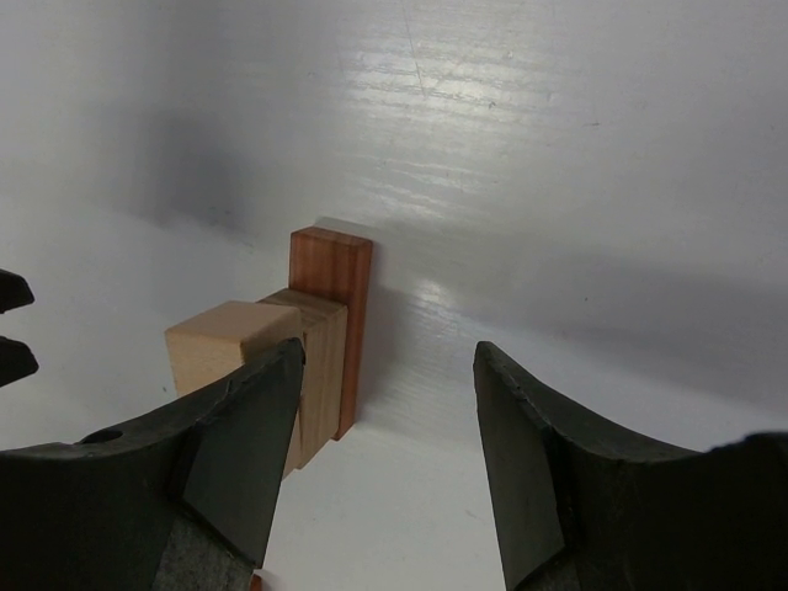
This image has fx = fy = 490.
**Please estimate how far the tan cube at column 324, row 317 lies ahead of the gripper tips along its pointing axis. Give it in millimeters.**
Looks like 24 millimeters.

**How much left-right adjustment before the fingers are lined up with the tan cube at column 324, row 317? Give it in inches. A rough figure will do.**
Looks like 1 inch left.

